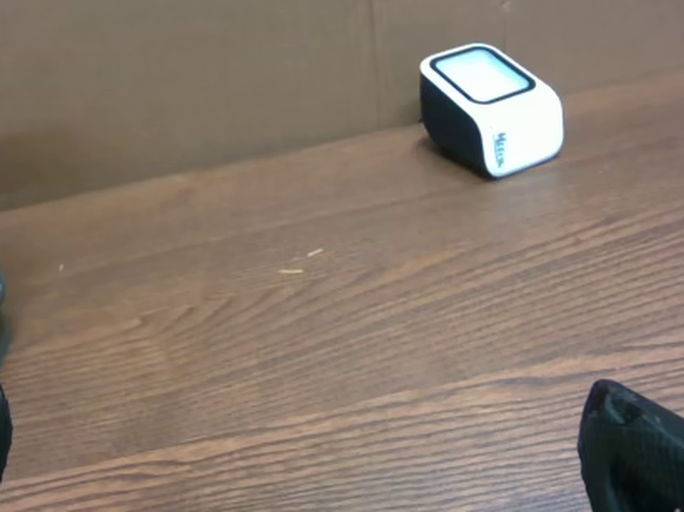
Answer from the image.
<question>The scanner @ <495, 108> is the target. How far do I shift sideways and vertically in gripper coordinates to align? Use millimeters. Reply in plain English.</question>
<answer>Shift 181 millimetres to the right and 48 millimetres down.</answer>
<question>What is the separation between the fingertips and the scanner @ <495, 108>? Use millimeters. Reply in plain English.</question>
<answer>About 437 millimetres.</answer>
